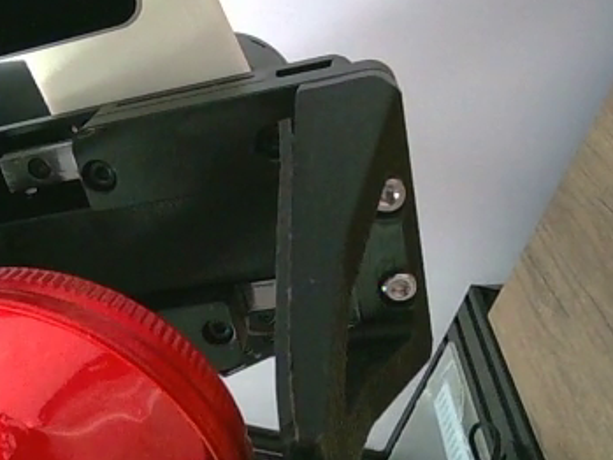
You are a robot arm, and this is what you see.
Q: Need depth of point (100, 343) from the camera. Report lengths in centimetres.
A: It's about 8.2 cm away.
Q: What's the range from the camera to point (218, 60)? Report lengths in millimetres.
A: Its depth is about 160 mm.
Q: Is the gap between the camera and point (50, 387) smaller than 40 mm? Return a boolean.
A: False
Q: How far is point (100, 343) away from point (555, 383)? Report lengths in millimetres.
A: Around 543 mm, point to point.
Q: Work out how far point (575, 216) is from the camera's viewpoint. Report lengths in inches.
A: Somewhere near 23.4 in.
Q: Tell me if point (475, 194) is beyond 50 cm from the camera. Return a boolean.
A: True
